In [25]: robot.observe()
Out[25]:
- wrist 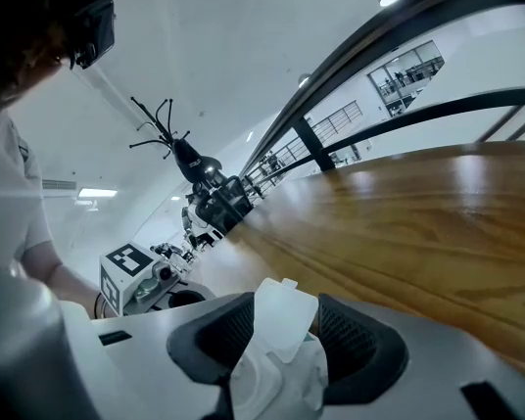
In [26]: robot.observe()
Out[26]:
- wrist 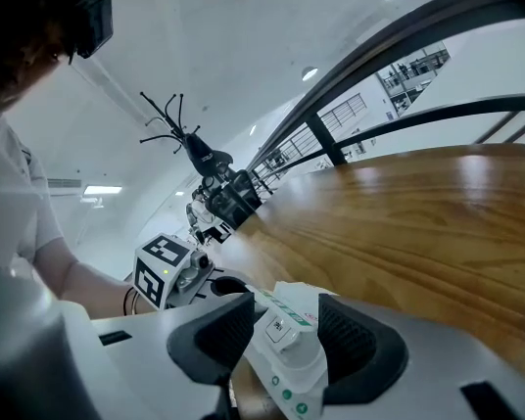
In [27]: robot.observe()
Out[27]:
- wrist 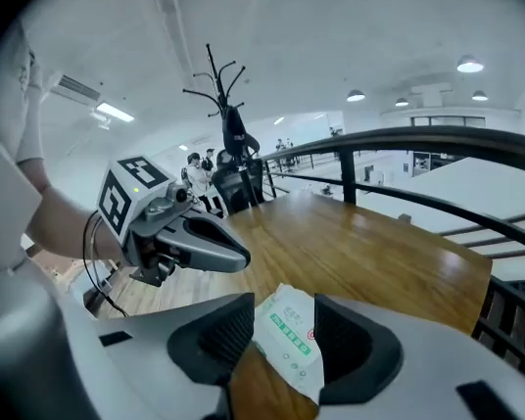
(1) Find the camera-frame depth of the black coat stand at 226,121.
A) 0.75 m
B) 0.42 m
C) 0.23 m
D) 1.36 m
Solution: A
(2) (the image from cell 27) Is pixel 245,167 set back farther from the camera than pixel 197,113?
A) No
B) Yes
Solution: A
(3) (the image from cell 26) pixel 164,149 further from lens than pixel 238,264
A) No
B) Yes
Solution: B
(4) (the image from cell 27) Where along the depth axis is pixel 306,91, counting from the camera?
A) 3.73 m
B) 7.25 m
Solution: A
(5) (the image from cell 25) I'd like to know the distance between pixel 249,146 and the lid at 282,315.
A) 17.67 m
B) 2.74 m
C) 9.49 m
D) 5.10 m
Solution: D
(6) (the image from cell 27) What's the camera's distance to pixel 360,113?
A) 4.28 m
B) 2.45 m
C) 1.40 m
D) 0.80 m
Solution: A
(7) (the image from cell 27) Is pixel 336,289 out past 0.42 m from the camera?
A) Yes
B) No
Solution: B
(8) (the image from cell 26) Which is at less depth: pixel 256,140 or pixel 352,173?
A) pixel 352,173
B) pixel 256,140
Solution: A
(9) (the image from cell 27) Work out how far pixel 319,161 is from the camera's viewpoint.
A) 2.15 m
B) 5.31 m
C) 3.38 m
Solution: B
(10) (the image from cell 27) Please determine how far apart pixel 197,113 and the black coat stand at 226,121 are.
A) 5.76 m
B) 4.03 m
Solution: B
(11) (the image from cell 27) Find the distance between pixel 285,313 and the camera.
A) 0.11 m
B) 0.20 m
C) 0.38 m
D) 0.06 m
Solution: B
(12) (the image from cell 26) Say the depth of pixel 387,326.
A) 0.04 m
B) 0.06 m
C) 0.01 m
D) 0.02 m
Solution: A
